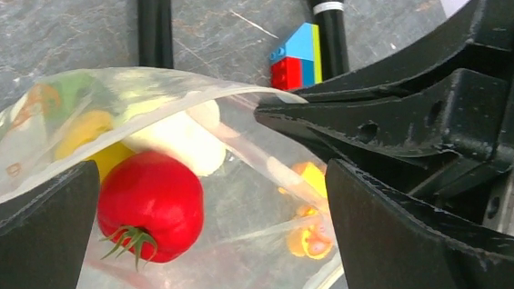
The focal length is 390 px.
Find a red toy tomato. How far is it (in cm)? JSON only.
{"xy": [150, 197], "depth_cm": 26.5}
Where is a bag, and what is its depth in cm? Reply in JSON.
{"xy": [241, 287], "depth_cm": 40.3}
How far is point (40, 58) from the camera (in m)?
0.37
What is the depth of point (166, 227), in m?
0.27
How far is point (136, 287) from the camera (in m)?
0.36
